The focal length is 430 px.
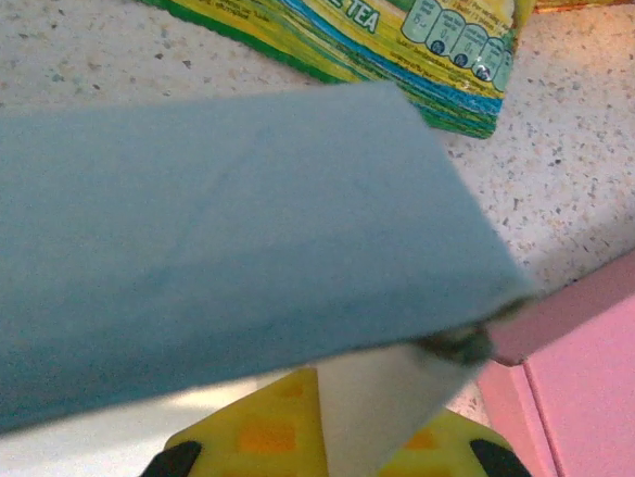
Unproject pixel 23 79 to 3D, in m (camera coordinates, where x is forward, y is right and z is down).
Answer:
(0.123, -0.085, -0.046)

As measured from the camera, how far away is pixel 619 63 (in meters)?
0.182

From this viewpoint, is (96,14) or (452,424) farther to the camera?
(96,14)

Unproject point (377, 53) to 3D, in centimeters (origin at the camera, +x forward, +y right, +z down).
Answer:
(13.1, 1.9, -5.7)

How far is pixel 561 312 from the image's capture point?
0.508ft

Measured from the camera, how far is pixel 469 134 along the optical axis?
14.5cm

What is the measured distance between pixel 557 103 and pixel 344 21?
10.3cm

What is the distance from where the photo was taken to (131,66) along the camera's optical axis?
130mm

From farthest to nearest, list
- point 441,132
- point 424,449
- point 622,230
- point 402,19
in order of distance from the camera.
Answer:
point 622,230 > point 441,132 > point 402,19 > point 424,449

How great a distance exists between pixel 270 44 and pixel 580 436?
0.167 meters

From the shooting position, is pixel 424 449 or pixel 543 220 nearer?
pixel 424 449

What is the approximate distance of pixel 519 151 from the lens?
0.168 metres

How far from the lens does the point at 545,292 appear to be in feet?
0.568

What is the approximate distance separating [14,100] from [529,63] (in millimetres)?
182

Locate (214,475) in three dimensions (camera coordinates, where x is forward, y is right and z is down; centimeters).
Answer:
(5.6, -1.4, 3.2)

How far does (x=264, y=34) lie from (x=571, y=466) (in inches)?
6.95

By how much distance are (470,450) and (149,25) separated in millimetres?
141

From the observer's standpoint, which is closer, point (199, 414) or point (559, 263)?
point (199, 414)

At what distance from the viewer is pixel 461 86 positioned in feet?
0.439

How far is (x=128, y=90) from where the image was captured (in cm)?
13.0

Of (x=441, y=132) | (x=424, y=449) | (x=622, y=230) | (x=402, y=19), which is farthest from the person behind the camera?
(x=622, y=230)

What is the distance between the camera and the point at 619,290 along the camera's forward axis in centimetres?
15.4

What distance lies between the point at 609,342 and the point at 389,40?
126mm
